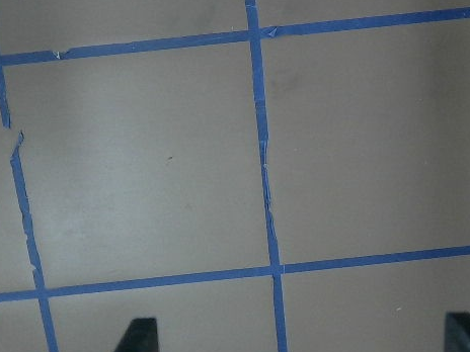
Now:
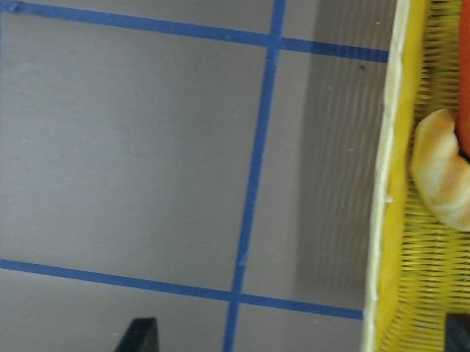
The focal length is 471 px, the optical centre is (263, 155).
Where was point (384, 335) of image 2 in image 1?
out of view
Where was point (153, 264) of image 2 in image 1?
[423, 235]
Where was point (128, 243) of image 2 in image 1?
[398, 221]
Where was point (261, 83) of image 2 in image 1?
out of view
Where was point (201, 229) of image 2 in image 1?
[462, 191]
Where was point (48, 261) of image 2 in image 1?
[327, 256]
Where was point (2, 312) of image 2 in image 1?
[289, 316]
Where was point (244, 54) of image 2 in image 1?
out of view
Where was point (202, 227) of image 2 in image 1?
[463, 189]
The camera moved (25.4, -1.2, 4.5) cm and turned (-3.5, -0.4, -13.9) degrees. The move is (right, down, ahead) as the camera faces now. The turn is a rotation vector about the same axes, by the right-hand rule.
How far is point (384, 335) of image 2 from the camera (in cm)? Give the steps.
In image 1: out of view, so can't triangulate
Estimated depth ≈ 39.1 cm
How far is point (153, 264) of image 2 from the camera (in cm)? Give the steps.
In image 1: (423, 235)
Lens distortion: small
Without the rotation = (423, 235) rotated by (3.5, 0.4, 13.9) degrees = (405, 242)
Parallax in x = 405 - 153 = 252 px
Pixels from centre = 405 - 263 = 142 px
Depth = (focal length × move right - pixels from centre × move ahead) / parallax = (471 × 25.4 - 142 × 4.5) / 252 = (11963.4 - 639) / 252 = 11324.4 / 252 = 44.9 cm
